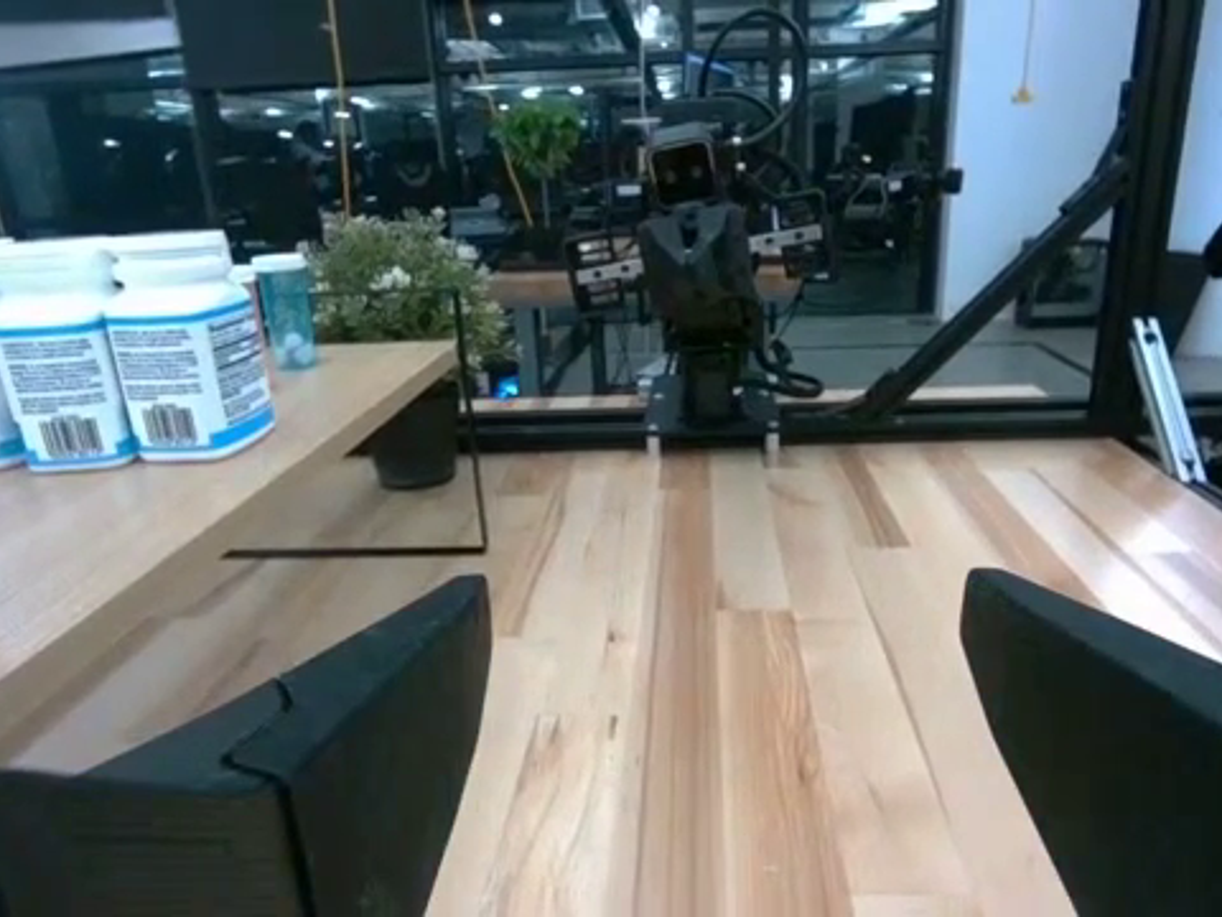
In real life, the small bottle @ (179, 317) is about 3.3 inches long.
